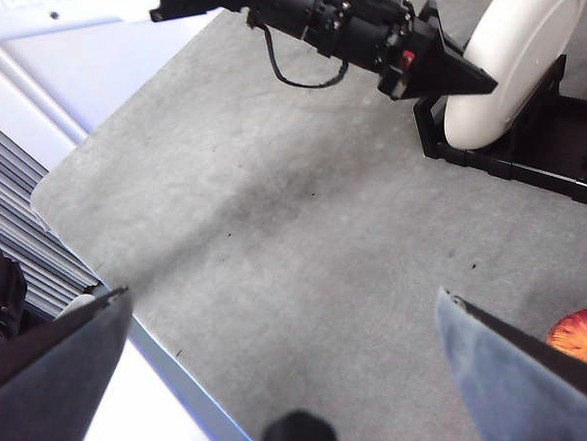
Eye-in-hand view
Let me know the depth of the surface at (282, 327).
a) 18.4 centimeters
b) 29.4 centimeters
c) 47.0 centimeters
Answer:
c) 47.0 centimeters
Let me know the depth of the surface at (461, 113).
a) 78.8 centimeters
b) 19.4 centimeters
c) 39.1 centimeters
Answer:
c) 39.1 centimeters
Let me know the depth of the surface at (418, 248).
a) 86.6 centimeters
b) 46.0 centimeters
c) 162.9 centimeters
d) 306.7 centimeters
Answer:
b) 46.0 centimeters
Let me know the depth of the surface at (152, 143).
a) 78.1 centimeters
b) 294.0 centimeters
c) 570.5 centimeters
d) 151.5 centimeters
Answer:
a) 78.1 centimeters
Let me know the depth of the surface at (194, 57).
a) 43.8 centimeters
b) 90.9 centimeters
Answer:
b) 90.9 centimeters
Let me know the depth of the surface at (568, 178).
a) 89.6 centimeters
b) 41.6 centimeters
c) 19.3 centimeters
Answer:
b) 41.6 centimeters
